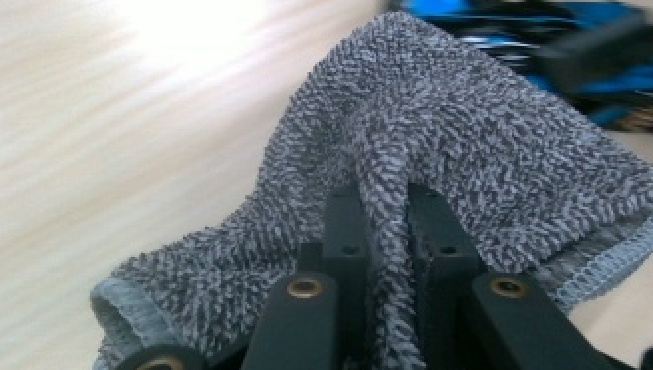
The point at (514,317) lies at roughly 61 millimeters from the camera.
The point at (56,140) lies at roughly 187 millimeters from the camera.
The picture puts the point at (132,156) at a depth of 185 millimeters.
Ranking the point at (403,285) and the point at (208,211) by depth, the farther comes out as the point at (208,211).
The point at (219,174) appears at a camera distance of 182 millimeters.
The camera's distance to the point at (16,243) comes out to 163 millimeters.
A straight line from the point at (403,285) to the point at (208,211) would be 117 millimeters long.
